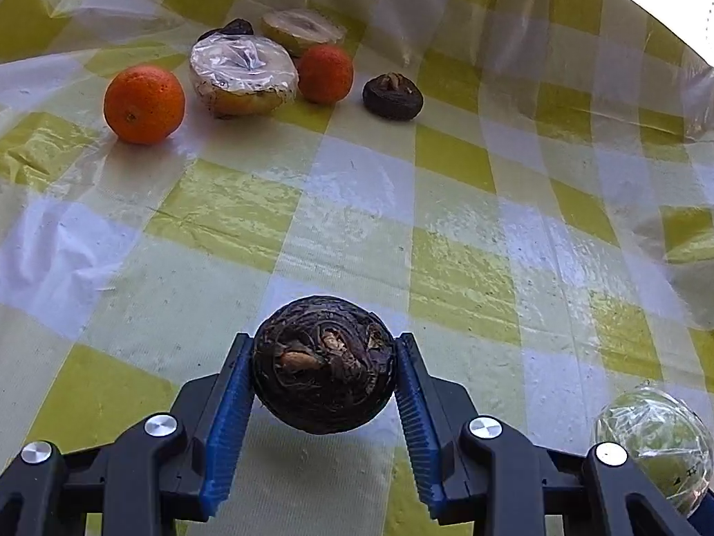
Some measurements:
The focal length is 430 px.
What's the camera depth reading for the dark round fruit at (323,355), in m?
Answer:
0.105 meters
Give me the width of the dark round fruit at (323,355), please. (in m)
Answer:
0.038 meters
